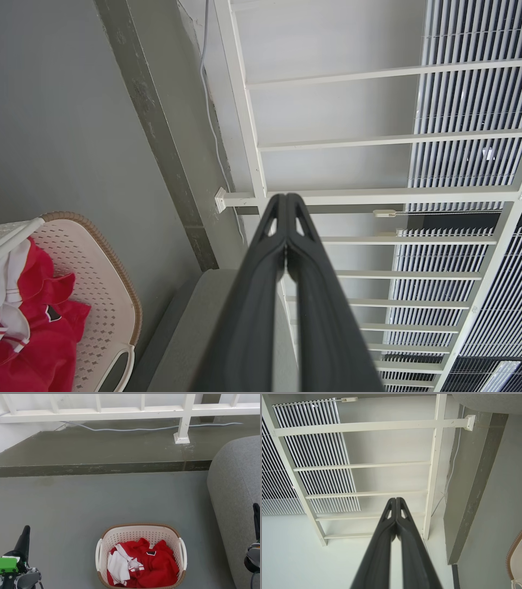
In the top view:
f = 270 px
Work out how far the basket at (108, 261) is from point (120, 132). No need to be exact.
32 cm.
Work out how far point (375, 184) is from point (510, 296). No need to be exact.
77 cm.
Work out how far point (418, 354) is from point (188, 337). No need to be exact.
124 cm.
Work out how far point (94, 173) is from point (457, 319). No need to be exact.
146 cm.
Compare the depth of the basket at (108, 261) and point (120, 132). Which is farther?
Point (120, 132).
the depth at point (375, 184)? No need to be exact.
108 cm.
